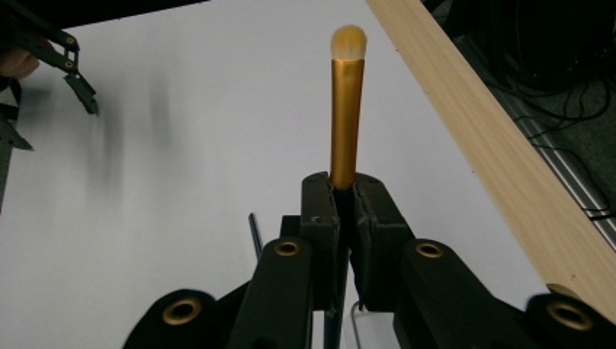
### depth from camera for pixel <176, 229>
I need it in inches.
12.7 inches.

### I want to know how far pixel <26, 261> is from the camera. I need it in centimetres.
31.3 centimetres.

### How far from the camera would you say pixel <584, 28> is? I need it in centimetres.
115.3 centimetres.

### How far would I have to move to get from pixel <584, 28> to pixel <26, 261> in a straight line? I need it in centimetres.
166.6 centimetres.

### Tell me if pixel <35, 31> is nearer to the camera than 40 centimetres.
Yes.

